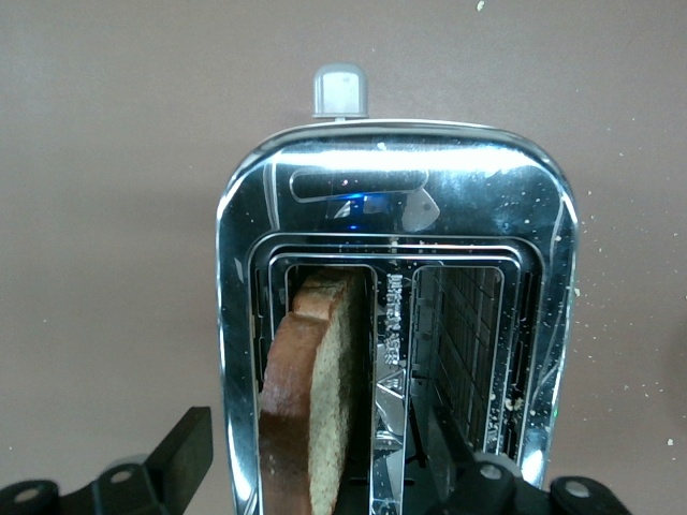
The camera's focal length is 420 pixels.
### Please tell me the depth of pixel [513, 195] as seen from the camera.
roughly 6.2 in

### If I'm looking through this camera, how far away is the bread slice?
roughly 5.8 in

